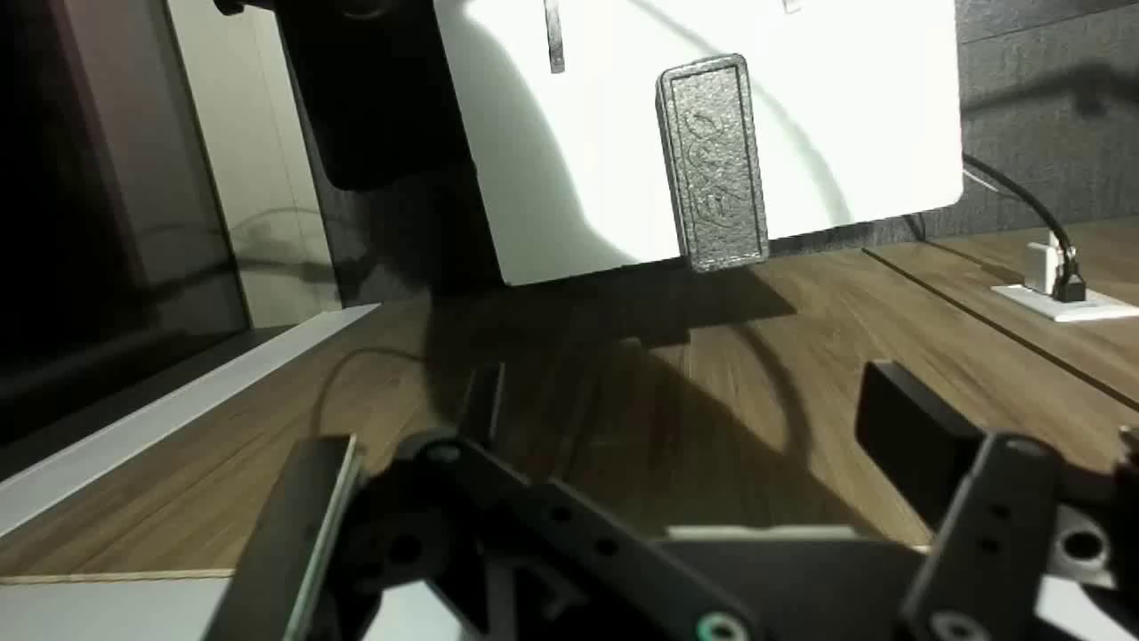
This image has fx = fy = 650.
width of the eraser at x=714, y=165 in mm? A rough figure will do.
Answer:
57 millimeters
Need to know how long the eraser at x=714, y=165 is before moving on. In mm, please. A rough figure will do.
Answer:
131 millimeters
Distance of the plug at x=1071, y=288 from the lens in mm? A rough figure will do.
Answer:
698 millimeters
